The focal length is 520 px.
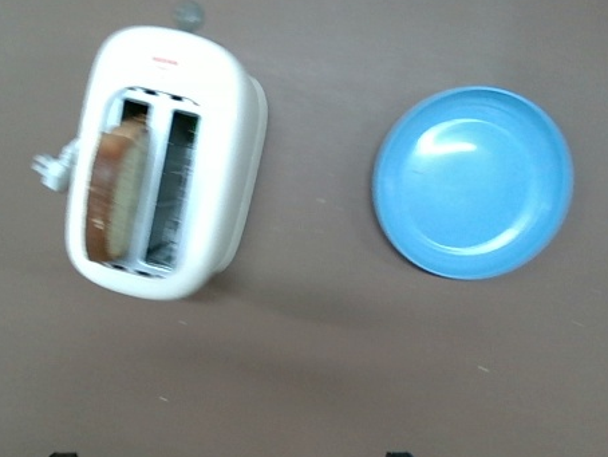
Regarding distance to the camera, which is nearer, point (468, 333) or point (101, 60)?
point (101, 60)

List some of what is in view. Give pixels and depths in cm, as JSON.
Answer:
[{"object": "toaster", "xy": [222, 114], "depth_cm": 41.4}]

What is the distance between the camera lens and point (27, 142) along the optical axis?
57.3 centimetres

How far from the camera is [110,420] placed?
0.611m

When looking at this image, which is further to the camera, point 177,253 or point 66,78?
point 66,78

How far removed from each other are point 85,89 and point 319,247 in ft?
1.026

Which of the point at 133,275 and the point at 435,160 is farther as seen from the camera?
the point at 435,160

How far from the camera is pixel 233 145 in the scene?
0.423 meters

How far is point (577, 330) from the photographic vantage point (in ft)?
1.963

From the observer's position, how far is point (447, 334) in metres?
0.598

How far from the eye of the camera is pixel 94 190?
0.351 m

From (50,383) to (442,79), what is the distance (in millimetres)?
575

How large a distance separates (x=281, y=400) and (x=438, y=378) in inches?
7.29

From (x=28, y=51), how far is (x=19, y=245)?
218mm

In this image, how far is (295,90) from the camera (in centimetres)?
56.8

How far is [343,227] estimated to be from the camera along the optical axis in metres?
0.585

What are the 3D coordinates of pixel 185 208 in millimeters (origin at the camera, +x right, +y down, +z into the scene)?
(-98, -16, 426)

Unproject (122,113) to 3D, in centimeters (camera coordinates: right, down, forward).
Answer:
(-14.7, -9.3, 41.8)
